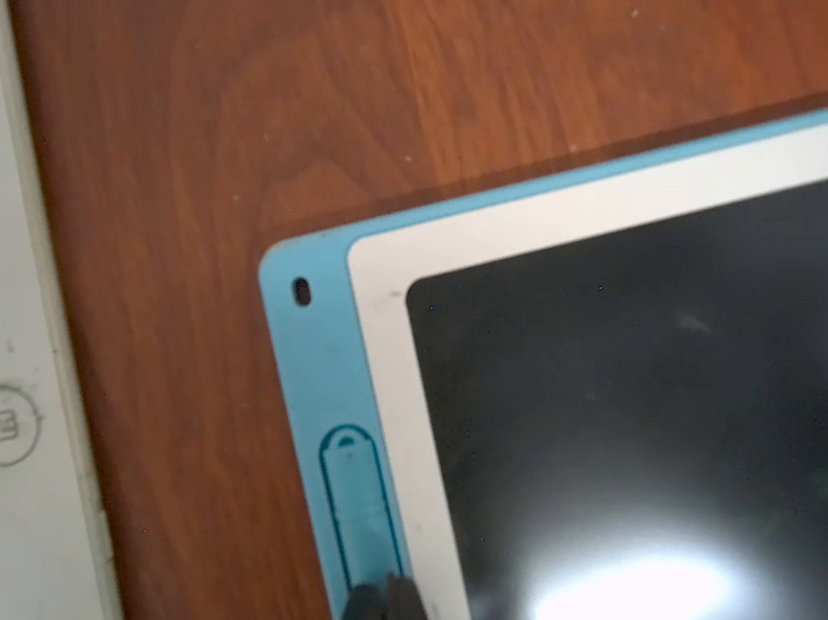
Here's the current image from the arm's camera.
The gripper's remaining advance to be level with the tablet at pixel (x=738, y=409) is 0.6 inches.
In the plane perpendicular to the gripper's axis, the tool must move to align with the tablet at pixel (x=738, y=409) by 2.4 inches right and 1.1 inches up.
